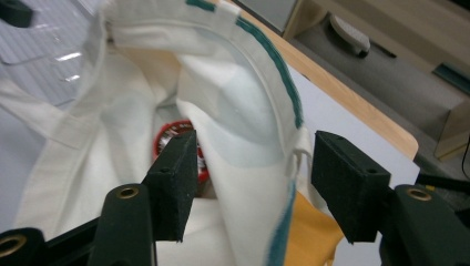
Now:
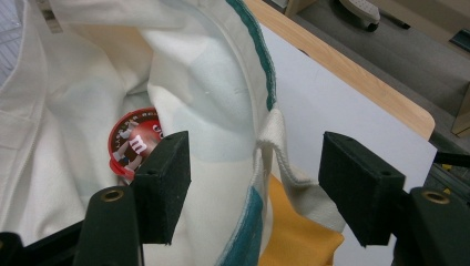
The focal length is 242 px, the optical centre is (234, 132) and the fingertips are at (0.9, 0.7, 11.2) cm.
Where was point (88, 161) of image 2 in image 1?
[126, 163]
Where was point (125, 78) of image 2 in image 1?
[156, 92]
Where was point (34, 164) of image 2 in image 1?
[89, 162]
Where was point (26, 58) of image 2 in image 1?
[99, 76]
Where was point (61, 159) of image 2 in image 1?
[110, 159]
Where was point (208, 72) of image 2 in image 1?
[238, 94]
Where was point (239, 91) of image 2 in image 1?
[265, 111]
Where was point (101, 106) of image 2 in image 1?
[139, 116]
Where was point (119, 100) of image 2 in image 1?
[153, 111]
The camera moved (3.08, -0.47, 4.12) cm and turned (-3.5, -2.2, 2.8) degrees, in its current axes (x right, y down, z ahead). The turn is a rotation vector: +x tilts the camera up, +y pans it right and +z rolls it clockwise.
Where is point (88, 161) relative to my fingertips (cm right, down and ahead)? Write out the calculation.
Same point in image 1: (126, 163)
Lens distortion: small
With the camera's turn undone = (126, 163) rotated by (3.5, 2.2, -2.8) degrees = (139, 153)
Parallax in x = 139 − 88 = 51 px
Pixels from centre = 139 − 234 = -95 px
Depth = (focal length × move right − pixels from centre × move ahead) ÷ parallax = (242 × 3.08 − (-95) × 4.12) ÷ 51 = (745.36 − (-391.4)) ÷ 51 = 1136.76 ÷ 51 = 22.3 cm
Right of the camera ≈ -13.6 cm
Down from the camera ≈ 2.7 cm
From the fingertips = (right, down, depth) − fingertips = (-13.6, 2.7, 22.3) − (0.9, 0.7, 11.2) = (-14.5, 2.0, 11.1) cm
Would closing now pinch that exact spot? no
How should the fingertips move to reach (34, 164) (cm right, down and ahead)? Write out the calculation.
Same point in image 1: (89, 162)
Lens distortion: small
With the camera's turn undone = (89, 162) rotated by (3.5, 2.2, -2.8) degrees = (103, 153)
Parallax in x = 103 − 34 = 69 px
Pixels from centre = 103 − 234 = -131 px
Depth = (focal length × move right − pixels from centre × move ahead) ÷ parallax = (242 × 3.08 − (-131) × 4.12) ÷ 69 = (745.36 − (-539.72)) ÷ 69 = 1285.08 ÷ 69 = 18.6 cm
Right of the camera = (x − centre x) × depth ÷ focal length = (34 − 234) × 18.6 ÷ 242 = -15.4 cm
Down from the camera = (y − centre y) × depth ÷ focal length = (164 − 132) × 18.6 ÷ 242 = 2.5 cm
From the fingertips = (right, down, depth) − fingertips = (-15.4, 2.5, 18.6) − (0.9, 0.7, 11.2) = (-16.3, 1.8, 7.4) cm
Would closing now pinch that exact spot? no
